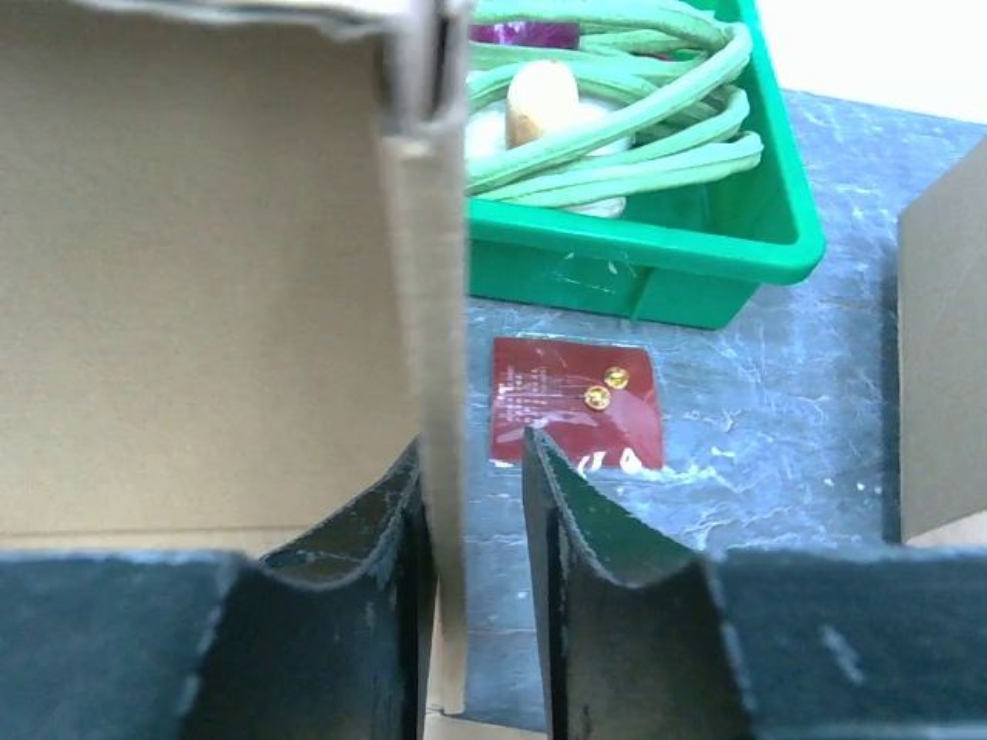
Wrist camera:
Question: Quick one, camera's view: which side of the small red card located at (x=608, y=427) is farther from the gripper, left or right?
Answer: Right.

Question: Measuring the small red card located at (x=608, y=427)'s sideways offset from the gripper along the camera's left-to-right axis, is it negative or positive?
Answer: Positive.

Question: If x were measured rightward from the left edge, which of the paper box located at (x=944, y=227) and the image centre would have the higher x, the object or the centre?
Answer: The object.

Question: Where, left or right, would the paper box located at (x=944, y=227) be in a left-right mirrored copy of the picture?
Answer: Left.

